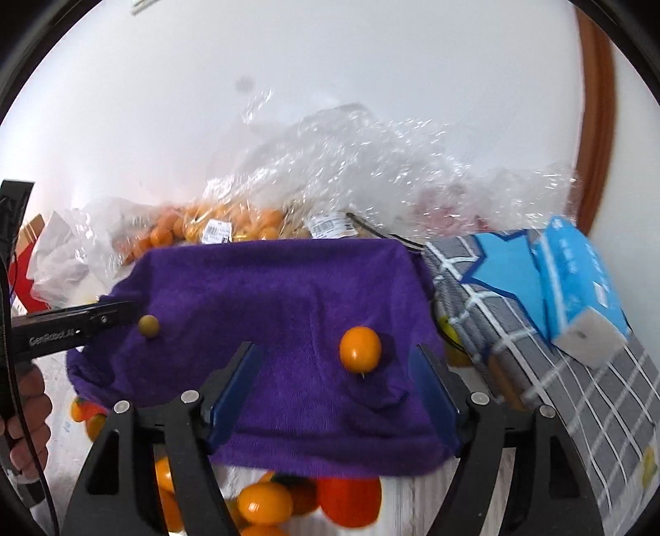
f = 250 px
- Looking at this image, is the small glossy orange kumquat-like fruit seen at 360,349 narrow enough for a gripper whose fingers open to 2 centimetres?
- no
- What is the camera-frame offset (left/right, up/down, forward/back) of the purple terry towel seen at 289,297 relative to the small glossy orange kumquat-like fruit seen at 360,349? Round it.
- 6 centimetres left / 3 centimetres up / 8 centimetres forward
